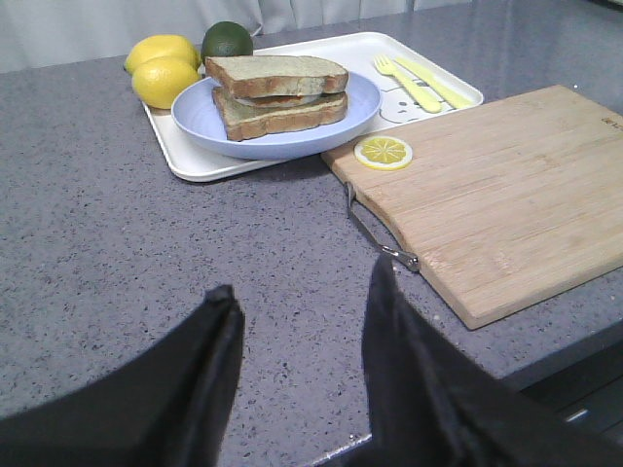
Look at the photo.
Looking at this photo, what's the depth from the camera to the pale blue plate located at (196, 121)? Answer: Close to 53.7 centimetres.
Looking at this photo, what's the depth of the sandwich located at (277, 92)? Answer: Close to 47.6 centimetres.
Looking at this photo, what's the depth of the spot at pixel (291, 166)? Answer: Close to 48.6 centimetres.
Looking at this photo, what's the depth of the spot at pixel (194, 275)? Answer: Close to 37.3 centimetres.
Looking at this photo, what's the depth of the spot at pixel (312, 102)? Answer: Close to 50.9 centimetres.
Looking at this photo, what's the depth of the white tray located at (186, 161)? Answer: Close to 48.9 centimetres.
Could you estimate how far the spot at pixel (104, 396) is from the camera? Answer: About 7.0 centimetres.
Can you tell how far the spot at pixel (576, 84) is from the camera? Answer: 63.0 centimetres or so.
